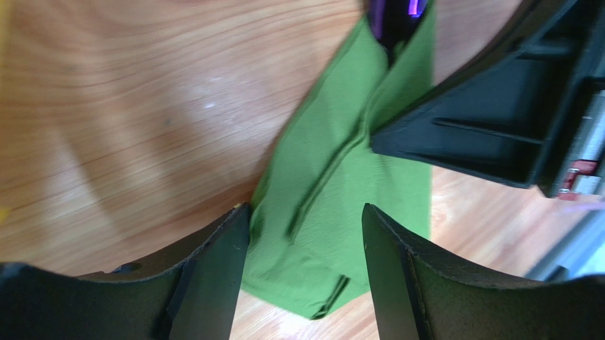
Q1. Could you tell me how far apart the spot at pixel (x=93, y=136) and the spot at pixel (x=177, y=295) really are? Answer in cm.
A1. The spot at pixel (x=93, y=136) and the spot at pixel (x=177, y=295) sit about 7.9 cm from each other.

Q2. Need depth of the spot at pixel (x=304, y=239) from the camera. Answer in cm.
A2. Looking through the camera, the spot at pixel (x=304, y=239) is about 17.5 cm away.

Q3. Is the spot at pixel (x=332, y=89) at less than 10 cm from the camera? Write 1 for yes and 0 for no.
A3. 0

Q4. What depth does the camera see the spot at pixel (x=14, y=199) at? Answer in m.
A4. From the viewpoint of this photo, the spot at pixel (x=14, y=199) is 0.105 m away.

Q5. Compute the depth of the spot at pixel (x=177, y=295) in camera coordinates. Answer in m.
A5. Measured from the camera, the spot at pixel (x=177, y=295) is 0.067 m away.

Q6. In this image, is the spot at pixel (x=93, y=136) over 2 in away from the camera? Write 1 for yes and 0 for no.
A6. 1

